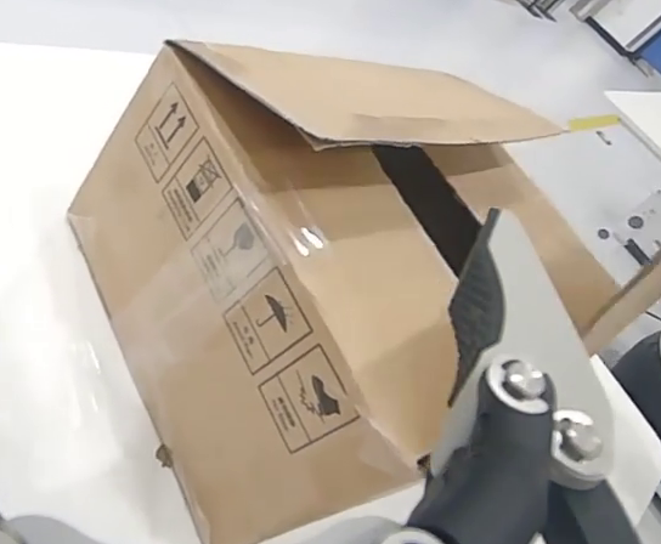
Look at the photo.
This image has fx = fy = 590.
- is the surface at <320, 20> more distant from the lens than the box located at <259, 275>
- yes
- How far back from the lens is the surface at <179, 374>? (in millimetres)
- 316 millimetres
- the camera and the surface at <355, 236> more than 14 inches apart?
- no
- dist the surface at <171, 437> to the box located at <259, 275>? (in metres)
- 0.130 metres
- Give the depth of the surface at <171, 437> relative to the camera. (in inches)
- 13.2 inches
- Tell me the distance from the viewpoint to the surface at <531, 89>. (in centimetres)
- 376.7 centimetres
